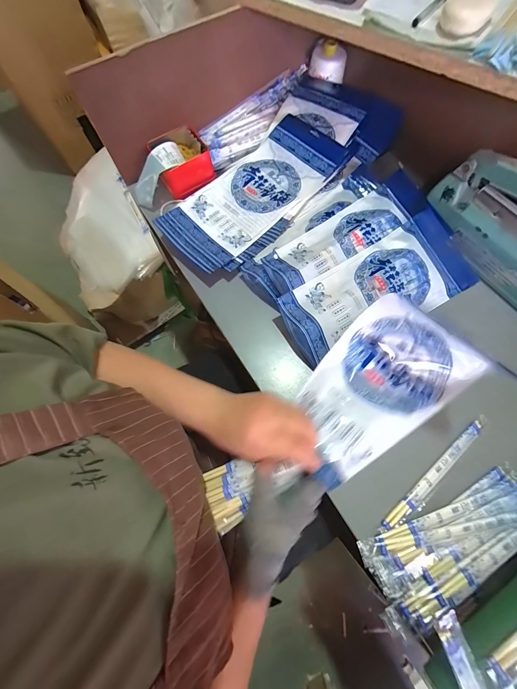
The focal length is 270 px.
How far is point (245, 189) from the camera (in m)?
0.480
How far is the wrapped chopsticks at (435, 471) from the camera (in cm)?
36.1
